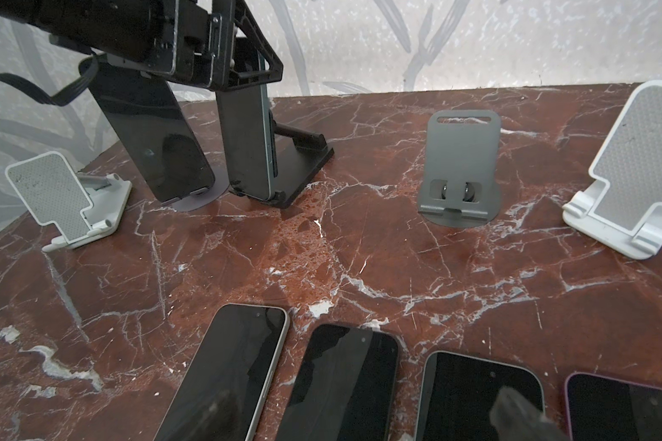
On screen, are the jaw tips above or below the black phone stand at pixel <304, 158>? below
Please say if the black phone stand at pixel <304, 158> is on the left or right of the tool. left
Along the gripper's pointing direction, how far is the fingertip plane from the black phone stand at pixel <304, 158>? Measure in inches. 12.9 in
